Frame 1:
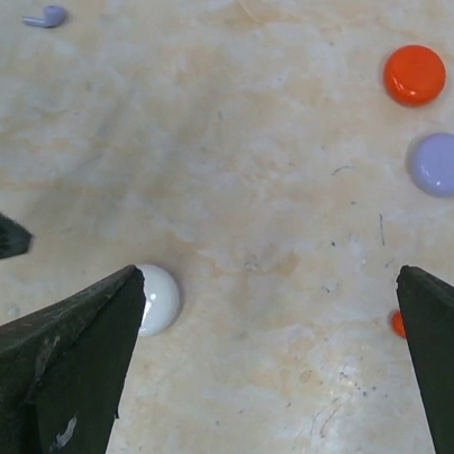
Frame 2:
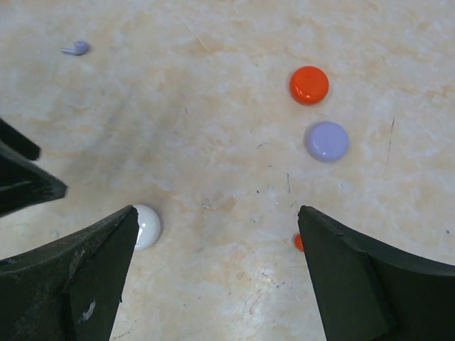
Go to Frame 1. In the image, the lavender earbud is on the left.
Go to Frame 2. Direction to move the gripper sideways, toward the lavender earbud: left.
